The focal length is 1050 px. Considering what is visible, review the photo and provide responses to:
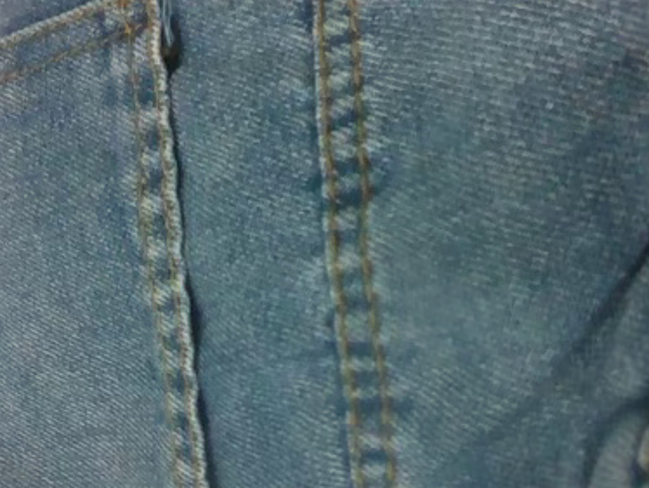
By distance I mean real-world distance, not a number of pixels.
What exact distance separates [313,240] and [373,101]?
0.021 m

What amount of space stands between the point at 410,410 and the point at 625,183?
0.139 feet

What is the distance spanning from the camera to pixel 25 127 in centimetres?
19.2

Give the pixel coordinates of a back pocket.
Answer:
[9,348]

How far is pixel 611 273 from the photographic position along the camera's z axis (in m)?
0.130

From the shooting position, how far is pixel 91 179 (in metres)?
0.183

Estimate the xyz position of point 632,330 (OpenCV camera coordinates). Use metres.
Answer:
(0.038, 0.011, 0.130)

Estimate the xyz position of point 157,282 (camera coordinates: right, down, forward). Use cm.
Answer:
(-2.8, 0.6, 17.6)

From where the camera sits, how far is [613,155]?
0.424ft

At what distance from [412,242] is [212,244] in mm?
37

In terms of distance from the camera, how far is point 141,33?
17.4 centimetres

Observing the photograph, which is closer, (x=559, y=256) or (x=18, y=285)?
(x=559, y=256)

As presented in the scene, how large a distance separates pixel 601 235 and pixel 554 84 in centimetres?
1.9

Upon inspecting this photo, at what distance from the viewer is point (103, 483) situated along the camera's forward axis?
189mm

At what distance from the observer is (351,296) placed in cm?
14.8

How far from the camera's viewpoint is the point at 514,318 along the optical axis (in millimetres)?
136
